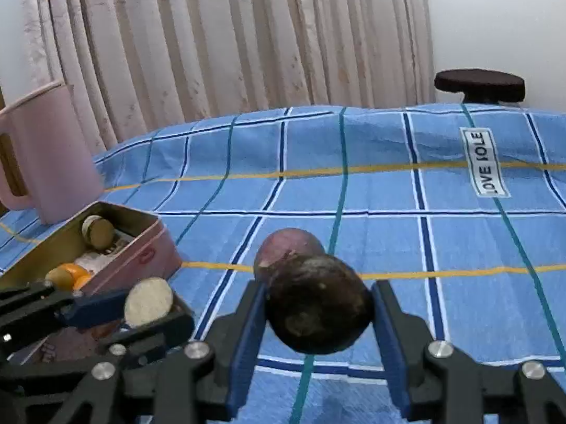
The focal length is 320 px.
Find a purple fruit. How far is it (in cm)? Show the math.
Position in the image: (289, 242)
Edges: (254, 265), (314, 235)
Span in pixels = sqrt((314 - 254)^2 + (265 - 235)^2) = 67 px
Physical span: about 4.2 cm
Distance from the camera = focal length * physical span / span in pixels = 320 * 4.2 / 67 = 20.1 cm
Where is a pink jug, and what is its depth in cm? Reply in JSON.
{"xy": [62, 178], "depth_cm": 38.5}
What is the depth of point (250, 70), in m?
1.280
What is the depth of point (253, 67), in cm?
128.6
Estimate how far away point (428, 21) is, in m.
2.046
